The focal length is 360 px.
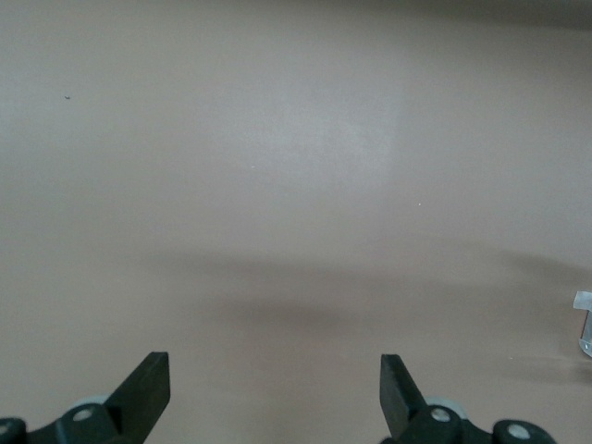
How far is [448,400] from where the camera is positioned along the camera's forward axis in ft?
2.013

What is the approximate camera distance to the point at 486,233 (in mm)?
580

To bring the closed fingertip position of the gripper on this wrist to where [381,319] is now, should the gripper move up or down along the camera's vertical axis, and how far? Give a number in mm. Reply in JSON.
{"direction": "down", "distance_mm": 94}

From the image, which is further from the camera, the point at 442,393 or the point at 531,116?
the point at 442,393

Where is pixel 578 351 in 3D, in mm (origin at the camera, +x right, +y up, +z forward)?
(474, -212, 602)

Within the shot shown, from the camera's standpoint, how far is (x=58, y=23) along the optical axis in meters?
0.545

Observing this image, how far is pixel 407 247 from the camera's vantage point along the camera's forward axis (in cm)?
58.3

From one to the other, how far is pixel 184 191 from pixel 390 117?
0.347m

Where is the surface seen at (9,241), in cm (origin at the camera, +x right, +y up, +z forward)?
(-47.6, -2.6, 58.5)

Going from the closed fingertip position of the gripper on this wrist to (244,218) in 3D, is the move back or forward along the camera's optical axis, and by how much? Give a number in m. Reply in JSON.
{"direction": "forward", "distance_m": 0.415}

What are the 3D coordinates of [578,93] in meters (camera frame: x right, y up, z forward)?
(0.435, 0.205, 0.553)

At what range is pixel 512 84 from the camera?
55.2 centimetres

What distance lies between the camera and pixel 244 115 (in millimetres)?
560

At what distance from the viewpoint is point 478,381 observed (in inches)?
23.99

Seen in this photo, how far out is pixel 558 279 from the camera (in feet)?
1.931

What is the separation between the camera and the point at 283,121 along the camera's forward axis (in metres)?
0.561

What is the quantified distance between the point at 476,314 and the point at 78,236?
67.3 centimetres

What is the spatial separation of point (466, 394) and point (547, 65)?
550 mm

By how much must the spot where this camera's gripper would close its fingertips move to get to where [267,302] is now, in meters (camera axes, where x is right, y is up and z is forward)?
(-0.041, -0.065, 0.431)

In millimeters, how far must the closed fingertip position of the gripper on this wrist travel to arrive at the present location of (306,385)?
495

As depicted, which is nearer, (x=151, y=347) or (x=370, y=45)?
(x=370, y=45)

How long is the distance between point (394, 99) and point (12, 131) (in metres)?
0.605

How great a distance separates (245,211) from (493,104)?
1.393ft

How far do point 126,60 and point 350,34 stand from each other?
348 millimetres
